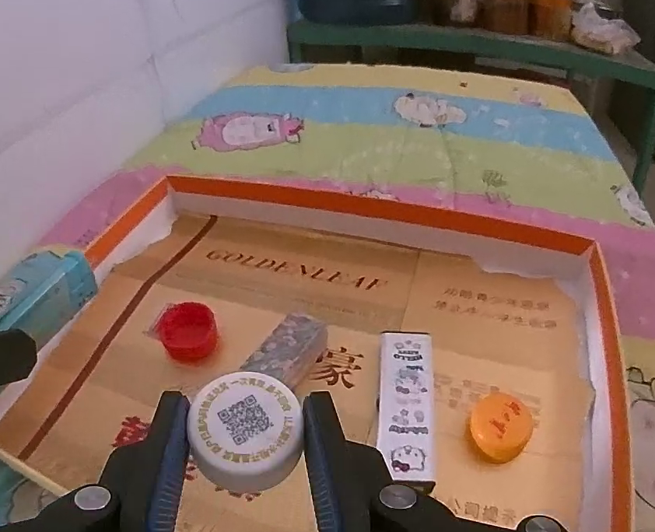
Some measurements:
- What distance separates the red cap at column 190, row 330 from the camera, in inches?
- about 9.3 in
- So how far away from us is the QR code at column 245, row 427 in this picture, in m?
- about 0.110 m
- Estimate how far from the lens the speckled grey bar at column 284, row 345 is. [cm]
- about 21.6 cm
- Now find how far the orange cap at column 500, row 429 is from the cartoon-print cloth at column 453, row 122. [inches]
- about 14.8 in
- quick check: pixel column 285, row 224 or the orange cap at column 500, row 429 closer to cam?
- the orange cap at column 500, row 429
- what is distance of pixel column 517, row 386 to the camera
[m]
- about 0.220 m
